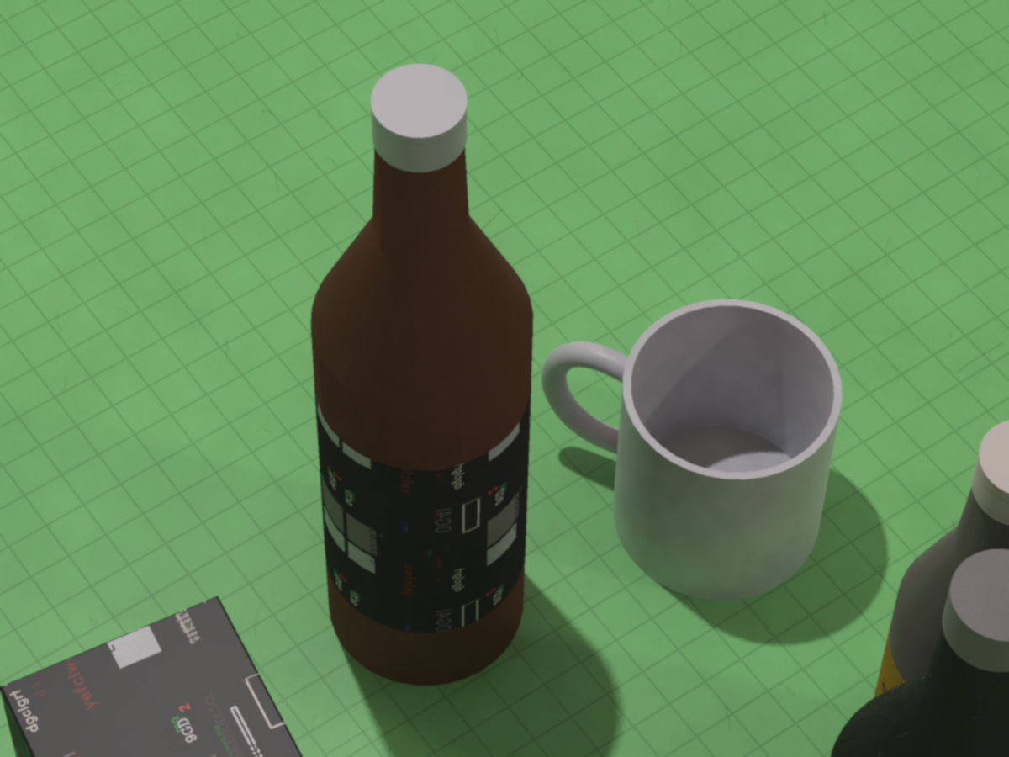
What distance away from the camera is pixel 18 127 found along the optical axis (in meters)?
1.348

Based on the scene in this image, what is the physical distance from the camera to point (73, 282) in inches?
51.19

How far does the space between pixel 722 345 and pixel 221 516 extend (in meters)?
0.210

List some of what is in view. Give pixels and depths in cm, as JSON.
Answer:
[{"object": "bottle", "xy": [423, 406], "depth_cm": 103.9}]

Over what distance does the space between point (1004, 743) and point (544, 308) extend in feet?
1.410

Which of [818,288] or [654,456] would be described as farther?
[818,288]

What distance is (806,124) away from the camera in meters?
1.355

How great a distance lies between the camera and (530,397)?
109.0 cm

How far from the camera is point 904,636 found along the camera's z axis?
1049 mm

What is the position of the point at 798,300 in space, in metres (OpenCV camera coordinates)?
(0.123, -0.032, 1.300)

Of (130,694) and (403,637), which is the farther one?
(403,637)

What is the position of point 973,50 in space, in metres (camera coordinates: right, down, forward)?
(0.208, -0.145, 1.380)

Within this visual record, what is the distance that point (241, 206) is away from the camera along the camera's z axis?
4.345 ft

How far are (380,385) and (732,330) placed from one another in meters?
0.212

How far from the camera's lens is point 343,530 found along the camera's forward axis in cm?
112.6

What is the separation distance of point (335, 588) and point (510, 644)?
0.076 m

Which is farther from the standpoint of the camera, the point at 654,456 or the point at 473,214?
the point at 473,214

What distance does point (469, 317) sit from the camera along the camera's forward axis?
40.44 inches
